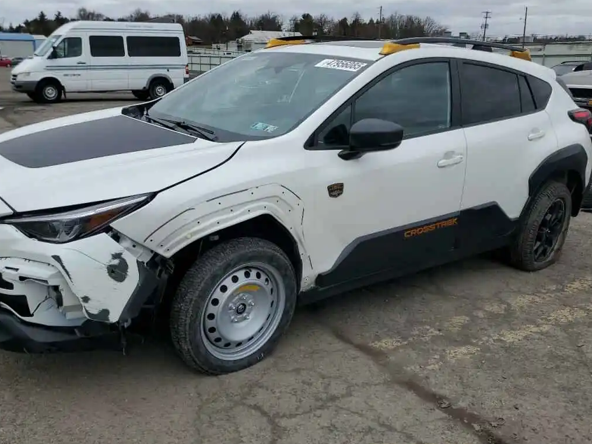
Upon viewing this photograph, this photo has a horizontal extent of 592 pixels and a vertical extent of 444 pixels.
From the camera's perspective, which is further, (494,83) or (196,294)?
(494,83)

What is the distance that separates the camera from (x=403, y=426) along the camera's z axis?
117 inches

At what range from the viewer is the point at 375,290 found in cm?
457

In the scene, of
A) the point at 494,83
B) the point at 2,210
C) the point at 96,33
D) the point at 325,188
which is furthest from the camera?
the point at 96,33

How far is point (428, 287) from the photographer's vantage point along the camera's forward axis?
4704mm

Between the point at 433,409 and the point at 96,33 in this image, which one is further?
the point at 96,33

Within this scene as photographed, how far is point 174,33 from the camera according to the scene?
20.2 meters

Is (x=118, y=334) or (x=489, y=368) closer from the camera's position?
(x=118, y=334)

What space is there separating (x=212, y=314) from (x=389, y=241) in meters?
1.27

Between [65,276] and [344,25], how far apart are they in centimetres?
5287

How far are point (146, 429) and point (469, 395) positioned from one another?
168 cm

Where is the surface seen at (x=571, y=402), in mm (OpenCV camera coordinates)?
(1443, 948, 3256)

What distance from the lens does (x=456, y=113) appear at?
414cm

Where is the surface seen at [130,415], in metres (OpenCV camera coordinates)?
(-0.81, 0.94, 2.95)

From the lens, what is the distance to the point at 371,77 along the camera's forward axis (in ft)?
12.0

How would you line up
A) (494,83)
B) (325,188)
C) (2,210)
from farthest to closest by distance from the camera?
(494,83), (325,188), (2,210)

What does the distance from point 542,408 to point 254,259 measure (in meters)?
1.67

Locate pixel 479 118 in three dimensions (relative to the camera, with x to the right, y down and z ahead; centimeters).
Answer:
(129, -73, 428)

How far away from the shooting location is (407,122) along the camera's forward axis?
3.87 m

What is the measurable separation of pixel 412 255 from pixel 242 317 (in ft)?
4.22

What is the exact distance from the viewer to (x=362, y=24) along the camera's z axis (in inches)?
1808

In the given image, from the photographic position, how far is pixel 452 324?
411cm

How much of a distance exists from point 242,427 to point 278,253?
0.90m
